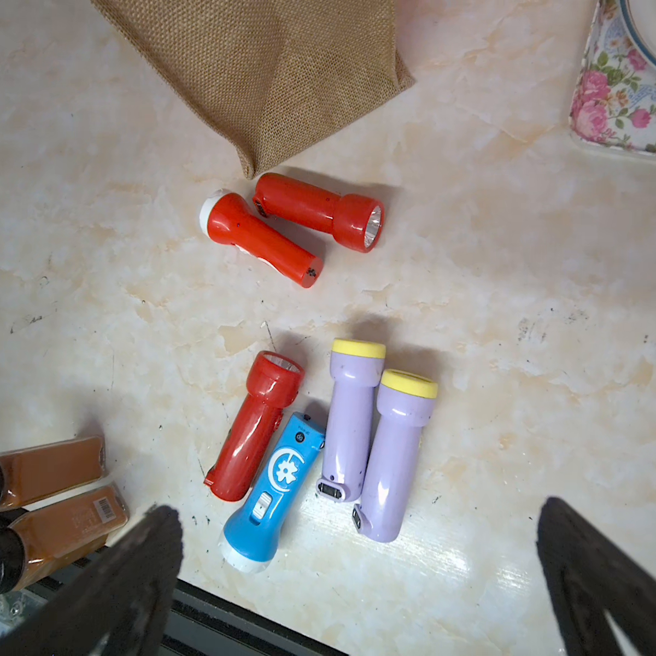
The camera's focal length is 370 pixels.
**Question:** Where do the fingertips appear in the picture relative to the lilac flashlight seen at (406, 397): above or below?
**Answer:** Below.

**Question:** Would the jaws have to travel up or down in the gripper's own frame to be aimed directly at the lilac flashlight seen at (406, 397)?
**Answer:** Down.

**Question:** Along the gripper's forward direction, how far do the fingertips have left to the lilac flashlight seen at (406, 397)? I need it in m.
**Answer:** 0.163 meters.

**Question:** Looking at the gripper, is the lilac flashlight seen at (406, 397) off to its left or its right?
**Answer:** Right.

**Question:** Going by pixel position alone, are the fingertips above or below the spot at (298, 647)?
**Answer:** Above.

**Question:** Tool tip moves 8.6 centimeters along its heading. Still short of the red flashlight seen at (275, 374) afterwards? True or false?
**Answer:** True.

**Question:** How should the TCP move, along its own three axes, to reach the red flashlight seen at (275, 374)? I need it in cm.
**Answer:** Left by 7.2 centimeters, down by 9.0 centimeters, forward by 19.1 centimeters.

